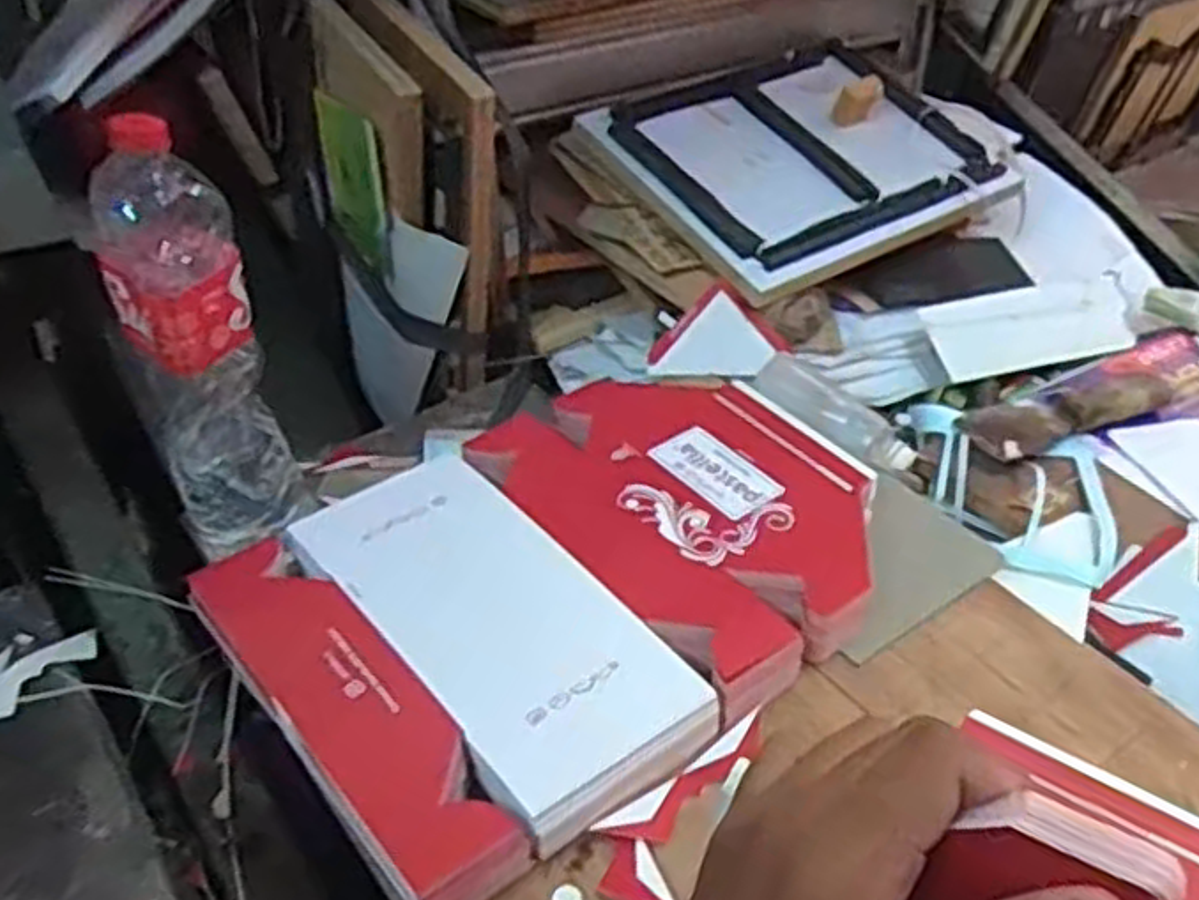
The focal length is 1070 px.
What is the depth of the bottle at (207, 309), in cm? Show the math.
Endpoints: (128, 112), (250, 546)
Actual size ~ 30.0 cm
Apparent size = sqrt((250 - 128)**2 + (546 - 112)**2) = 451 px
Depth = focal length * actual size / apparent size = 1070 * 30.0 / 451 = 71.2 cm
